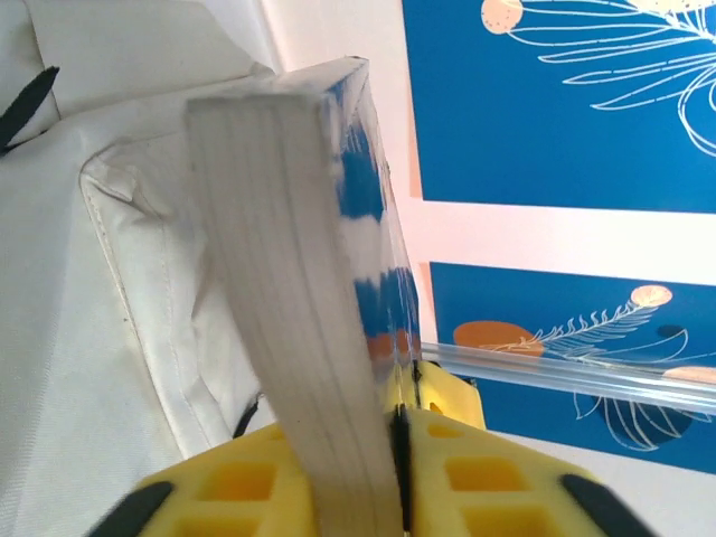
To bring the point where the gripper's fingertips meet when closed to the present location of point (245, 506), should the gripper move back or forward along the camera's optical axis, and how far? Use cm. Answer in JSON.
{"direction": "back", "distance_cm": 3.4}

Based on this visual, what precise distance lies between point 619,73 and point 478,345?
0.534 metres

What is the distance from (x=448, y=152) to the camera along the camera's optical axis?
506mm

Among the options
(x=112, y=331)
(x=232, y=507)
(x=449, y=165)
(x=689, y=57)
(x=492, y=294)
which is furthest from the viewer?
(x=492, y=294)

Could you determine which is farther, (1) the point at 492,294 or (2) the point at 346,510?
(1) the point at 492,294

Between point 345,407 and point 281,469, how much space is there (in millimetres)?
18

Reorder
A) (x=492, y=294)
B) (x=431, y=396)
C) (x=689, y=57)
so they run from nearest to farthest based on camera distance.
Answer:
1. (x=431, y=396)
2. (x=689, y=57)
3. (x=492, y=294)

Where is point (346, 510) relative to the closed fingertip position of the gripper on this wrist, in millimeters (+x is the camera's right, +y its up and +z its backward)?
(-3, -2, 28)

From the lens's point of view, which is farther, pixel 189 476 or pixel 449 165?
pixel 449 165

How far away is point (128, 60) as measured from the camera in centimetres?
24.3

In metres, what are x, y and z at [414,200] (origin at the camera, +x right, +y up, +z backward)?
(0.073, 0.088, -0.579)

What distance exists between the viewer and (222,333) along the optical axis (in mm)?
311

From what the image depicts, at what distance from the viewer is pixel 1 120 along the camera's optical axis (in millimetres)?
179

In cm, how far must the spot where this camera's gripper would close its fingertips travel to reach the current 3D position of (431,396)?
8.0

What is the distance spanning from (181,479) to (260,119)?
0.052 meters

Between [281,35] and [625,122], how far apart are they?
0.352 metres

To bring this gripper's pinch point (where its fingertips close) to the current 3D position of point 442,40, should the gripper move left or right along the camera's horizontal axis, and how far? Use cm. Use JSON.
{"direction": "right", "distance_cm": 7.7}

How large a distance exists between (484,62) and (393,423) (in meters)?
0.426

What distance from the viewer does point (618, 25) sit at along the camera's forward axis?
36.6cm

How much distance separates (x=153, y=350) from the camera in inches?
9.89

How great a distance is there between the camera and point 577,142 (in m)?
0.456

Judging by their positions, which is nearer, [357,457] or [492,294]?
[357,457]

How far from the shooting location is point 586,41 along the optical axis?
1.252ft

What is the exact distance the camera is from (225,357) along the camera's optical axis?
315 mm

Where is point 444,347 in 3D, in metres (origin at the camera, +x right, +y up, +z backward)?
(0.167, -0.154, -0.852)

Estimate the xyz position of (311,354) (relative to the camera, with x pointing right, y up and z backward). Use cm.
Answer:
(-0.6, -1.1, -5.8)

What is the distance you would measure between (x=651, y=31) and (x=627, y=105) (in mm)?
68
